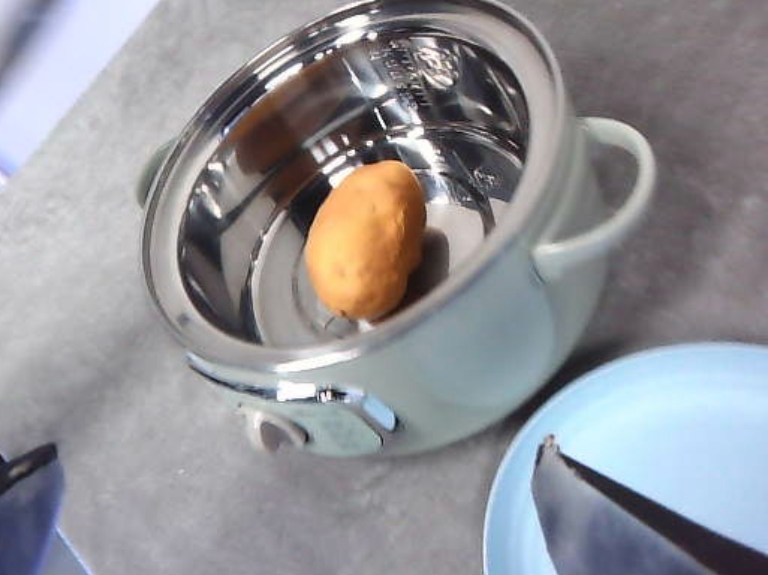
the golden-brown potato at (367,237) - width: 6.4cm
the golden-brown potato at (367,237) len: 9.4cm
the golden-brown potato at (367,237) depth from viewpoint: 36.0cm
